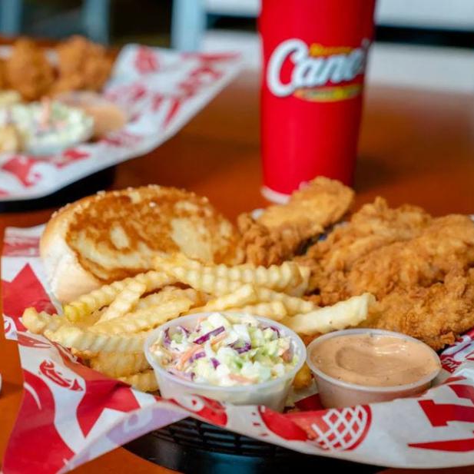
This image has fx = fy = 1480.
In the actual world, the cup of dipping sauce at (369, 367) is how far from the bread bun at (129, 236) in cm? Answer: 15.8
Okay, and how long is the pile of french fries at (181, 294) in cm? Answer: 16.3
Report the depth value at the white plastic cup of coleslaw at (230, 393). I need it in cm. Answer: 63.8
The crinkle-cut french fry at (247, 273) — real length in cm? Answer: 7.4
The cup of dipping sauce at (369, 367), length end to end in cm? Answer: 6.0
Need depth of the cup of dipping sauce at (369, 367) from the camera. I need it in cm. Answer: 68.5
